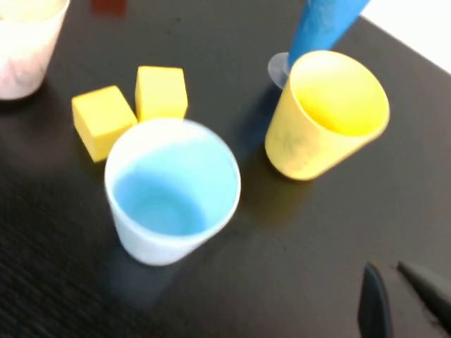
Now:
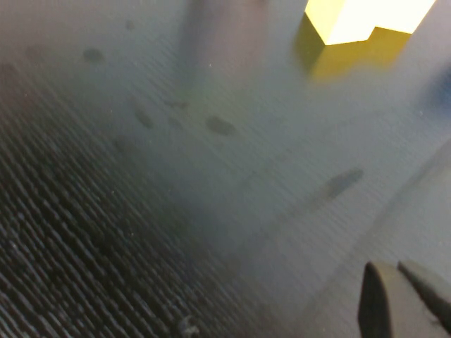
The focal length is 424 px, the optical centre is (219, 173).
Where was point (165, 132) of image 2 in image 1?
out of view
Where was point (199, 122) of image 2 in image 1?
out of view
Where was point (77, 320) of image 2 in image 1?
out of view
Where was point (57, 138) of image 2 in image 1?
out of view
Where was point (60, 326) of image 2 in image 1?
out of view
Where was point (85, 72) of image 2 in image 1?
out of view
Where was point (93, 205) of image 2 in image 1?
out of view
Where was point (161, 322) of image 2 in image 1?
out of view
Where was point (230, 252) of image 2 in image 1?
out of view
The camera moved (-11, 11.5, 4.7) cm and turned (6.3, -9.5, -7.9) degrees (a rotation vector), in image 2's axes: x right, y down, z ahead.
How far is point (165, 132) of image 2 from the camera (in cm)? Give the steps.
Same point in image 1: out of view, so can't triangulate
Depth ≈ 22.0 cm
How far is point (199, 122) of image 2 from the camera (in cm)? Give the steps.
Same point in image 1: out of view, so can't triangulate
Depth ≈ 22.8 cm
